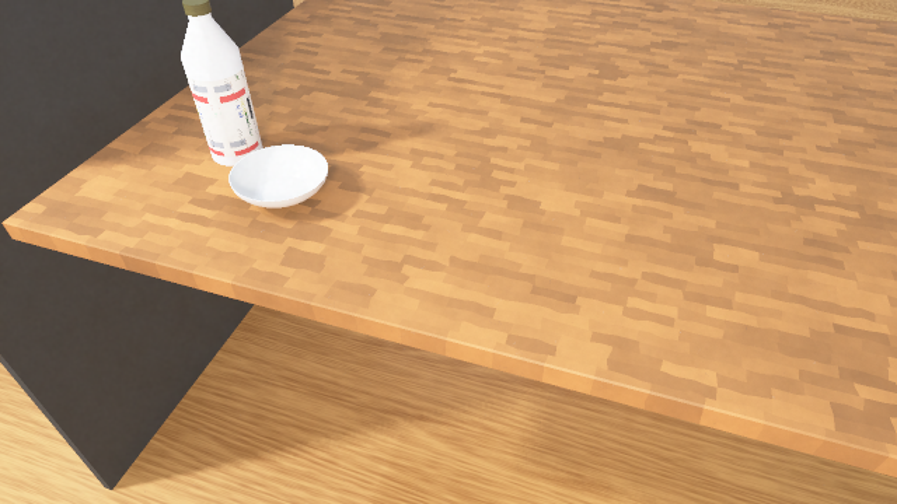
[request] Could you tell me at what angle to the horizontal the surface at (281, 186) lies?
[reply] 0°.
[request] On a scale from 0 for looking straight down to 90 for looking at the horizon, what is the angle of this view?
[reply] 47°.
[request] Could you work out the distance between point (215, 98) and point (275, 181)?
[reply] 12 centimeters.
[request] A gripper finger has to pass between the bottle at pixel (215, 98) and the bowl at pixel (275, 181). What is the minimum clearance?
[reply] 3 centimeters.
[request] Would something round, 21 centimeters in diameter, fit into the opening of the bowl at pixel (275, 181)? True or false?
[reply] False.
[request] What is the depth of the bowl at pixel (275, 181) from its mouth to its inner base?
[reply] 3 centimeters.
